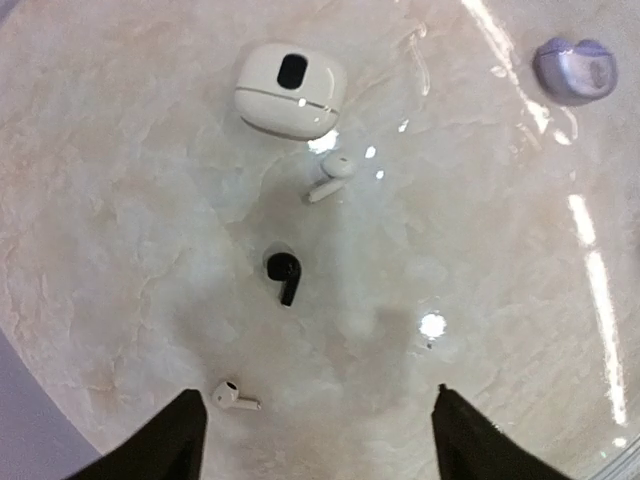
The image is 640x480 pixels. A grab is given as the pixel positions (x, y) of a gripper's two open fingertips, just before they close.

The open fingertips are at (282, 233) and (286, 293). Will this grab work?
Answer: No

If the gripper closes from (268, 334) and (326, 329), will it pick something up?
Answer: No

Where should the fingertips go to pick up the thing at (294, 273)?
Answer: [[229, 275], [343, 263]]

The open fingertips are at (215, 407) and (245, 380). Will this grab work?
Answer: Yes

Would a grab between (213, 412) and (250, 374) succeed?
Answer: Yes

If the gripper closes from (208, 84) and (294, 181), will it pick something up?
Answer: No

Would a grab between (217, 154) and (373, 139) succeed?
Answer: No

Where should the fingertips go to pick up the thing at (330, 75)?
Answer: [[226, 76], [359, 118]]

